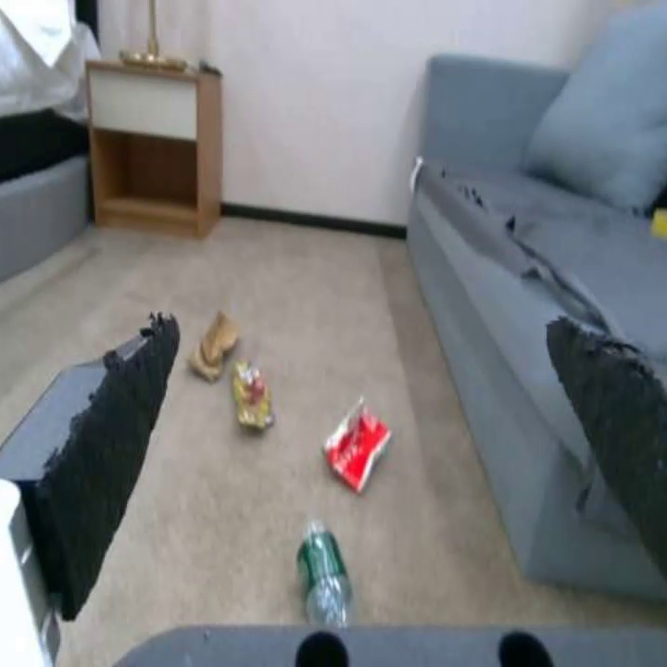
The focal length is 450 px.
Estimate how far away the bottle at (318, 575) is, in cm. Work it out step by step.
Physical size ≈ 5.9 cm
Edges: (300, 578), (346, 571)
Size in the image = √((346 - 300)² + (578 - 571)²) = 47 px
Distance from the camera = focal length · physical size / size in the image = 450 · 5.9 / 47 = 56.5 cm
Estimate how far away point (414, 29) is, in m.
1.782
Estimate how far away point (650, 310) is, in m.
0.567
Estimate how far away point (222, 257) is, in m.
1.587
